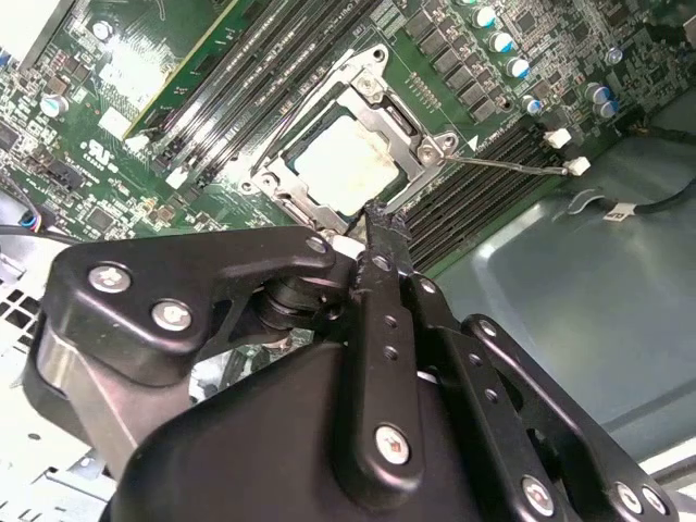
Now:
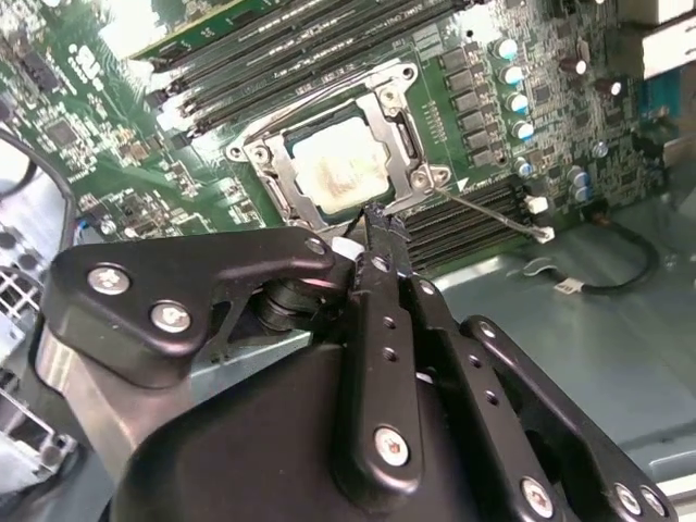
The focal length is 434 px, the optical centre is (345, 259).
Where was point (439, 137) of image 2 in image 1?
[433, 105]
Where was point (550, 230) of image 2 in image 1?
[583, 159]
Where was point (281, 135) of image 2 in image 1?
[280, 157]
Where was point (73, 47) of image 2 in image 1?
[83, 144]
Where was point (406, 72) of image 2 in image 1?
[376, 55]
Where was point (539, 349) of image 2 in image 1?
[602, 289]
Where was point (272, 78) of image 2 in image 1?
[254, 108]
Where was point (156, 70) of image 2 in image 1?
[151, 139]
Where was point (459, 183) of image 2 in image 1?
[470, 143]
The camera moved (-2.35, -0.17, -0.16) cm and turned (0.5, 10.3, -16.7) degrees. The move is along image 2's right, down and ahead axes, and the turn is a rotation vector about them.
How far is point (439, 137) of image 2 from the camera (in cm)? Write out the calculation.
Match in image 1: (433, 105)
Lens distortion: small
Corrected for the turn = (433, 105) rotated by (-0.5, -10.3, 16.7) degrees = (393, 133)
Parallax in x = 393 - 439 = -46 px
Pixels from centre = 393 - 345 = 48 px
Depth = (focal length * move right - pixels from centre * move ahead) / parallax = (434 * (-2.35) - 48 * (-0.16)) / (-46) = (-1019.9 - (-7.68)) / (-46) = -1012.22 / (-46) = 22.0 cm
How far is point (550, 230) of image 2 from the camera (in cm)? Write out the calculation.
Match in image 1: (583, 159)
Lens distortion: small
Corrected for the turn = (583, 159) rotated by (-0.5, -10.3, 16.7) degrees = (506, 227)
Parallax in x = 506 - 550 = -44 px
Pixels from centre = 506 - 345 = 161 px
Depth = (focal length * move right - pixels from centre * move ahead) / parallax = (434 * (-2.35) - 161 * (-0.16)) / (-44) = (-1019.9 - (-25.76)) / (-44) = -994.14 / (-44) = 22.6 cm
